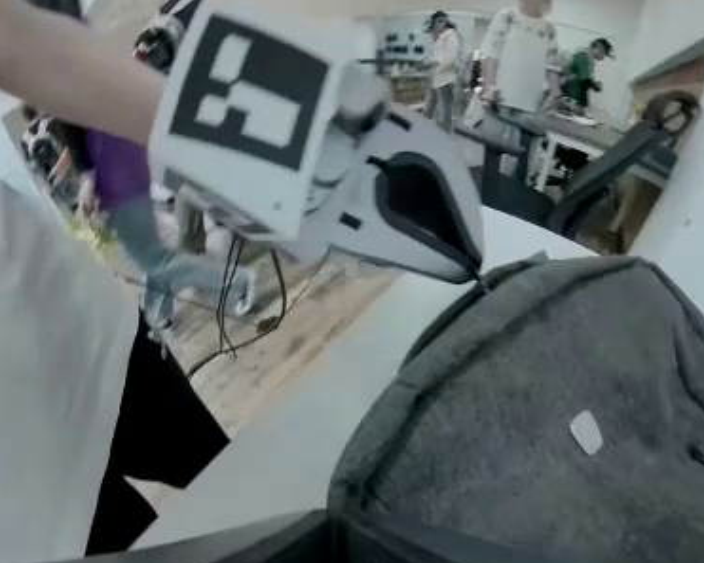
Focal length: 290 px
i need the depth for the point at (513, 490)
0.111 m.
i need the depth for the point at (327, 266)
1.654 m.
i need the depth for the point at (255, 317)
1.372 m.
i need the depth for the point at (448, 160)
0.173 m.
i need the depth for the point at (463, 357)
0.137 m.
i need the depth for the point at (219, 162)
0.096 m.
